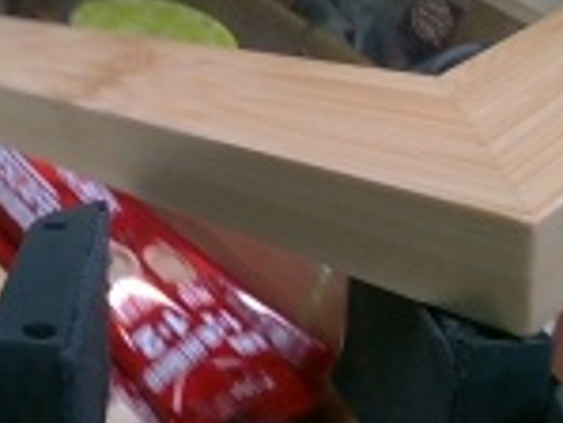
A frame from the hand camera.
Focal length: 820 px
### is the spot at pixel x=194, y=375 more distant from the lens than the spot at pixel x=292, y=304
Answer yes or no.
no

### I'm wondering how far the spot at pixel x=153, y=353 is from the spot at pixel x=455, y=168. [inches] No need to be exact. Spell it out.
five inches

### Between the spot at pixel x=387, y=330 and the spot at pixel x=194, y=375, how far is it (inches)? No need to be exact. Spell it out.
four inches

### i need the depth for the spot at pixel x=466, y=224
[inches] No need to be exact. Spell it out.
three inches

